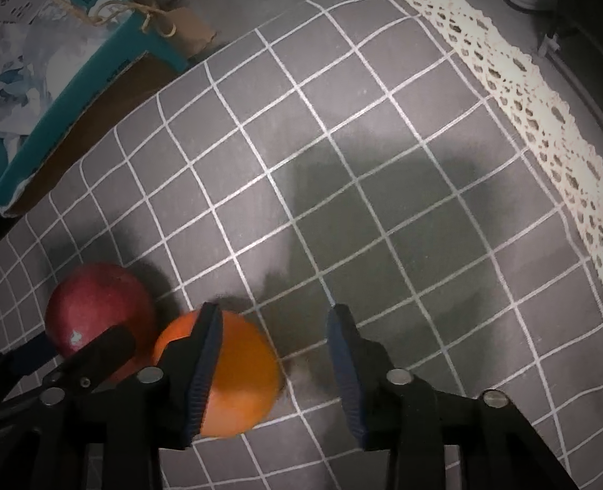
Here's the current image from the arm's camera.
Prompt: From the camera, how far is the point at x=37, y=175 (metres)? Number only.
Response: 0.350

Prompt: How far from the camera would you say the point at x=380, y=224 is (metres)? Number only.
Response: 0.161

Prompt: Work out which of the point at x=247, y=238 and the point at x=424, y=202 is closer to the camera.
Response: point at x=424, y=202

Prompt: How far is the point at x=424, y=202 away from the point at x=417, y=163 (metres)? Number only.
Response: 0.021

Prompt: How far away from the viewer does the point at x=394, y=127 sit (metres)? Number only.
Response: 0.161

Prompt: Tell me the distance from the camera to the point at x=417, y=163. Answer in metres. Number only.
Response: 0.156

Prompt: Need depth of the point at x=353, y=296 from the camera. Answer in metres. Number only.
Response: 0.165

